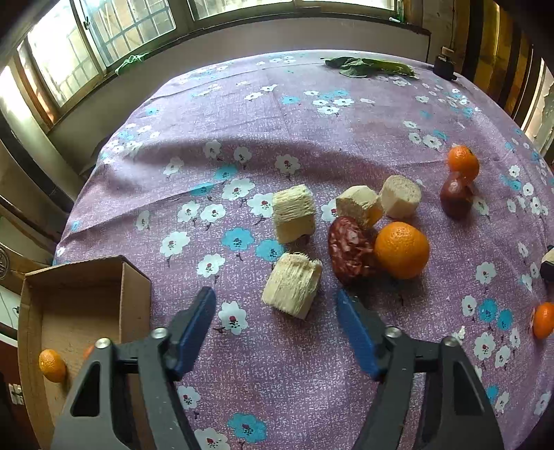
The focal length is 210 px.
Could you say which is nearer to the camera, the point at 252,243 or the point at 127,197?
the point at 252,243

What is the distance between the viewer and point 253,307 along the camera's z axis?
125mm

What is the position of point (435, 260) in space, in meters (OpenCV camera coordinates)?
(0.111, 0.019, 0.118)

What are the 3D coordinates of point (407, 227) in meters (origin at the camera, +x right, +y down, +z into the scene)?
(0.073, -0.003, 0.104)

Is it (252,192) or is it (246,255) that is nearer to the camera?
(246,255)

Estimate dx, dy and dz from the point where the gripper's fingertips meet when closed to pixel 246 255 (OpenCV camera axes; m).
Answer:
(-0.020, -0.020, 0.012)

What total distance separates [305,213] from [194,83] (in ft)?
1.437

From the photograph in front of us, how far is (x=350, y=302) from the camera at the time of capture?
0.095 metres

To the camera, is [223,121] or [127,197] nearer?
[127,197]

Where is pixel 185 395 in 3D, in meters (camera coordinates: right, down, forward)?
(-0.058, 0.104, 0.098)

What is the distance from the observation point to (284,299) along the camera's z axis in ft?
0.333

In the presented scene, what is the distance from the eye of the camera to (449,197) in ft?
0.395

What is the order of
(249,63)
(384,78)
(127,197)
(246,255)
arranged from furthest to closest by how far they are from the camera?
(249,63) > (384,78) > (127,197) > (246,255)

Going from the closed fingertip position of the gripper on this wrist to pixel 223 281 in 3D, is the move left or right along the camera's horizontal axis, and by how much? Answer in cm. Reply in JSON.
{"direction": "left", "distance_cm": 3.5}

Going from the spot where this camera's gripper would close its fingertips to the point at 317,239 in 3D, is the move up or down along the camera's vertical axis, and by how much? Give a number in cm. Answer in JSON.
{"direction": "up", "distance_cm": 3.1}

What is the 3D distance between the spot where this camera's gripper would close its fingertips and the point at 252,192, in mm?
81

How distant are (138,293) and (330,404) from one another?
13.7 centimetres

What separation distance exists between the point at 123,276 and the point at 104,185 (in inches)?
7.69

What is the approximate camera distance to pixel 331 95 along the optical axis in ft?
0.792

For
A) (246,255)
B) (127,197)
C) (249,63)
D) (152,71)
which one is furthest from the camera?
(152,71)

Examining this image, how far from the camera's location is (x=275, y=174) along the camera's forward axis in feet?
0.574

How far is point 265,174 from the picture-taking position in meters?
0.177

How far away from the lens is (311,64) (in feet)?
1.072

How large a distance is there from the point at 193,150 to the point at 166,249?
0.344 feet

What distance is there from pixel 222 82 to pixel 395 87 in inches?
12.45

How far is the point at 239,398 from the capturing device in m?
0.096

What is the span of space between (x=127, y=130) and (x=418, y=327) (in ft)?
1.502
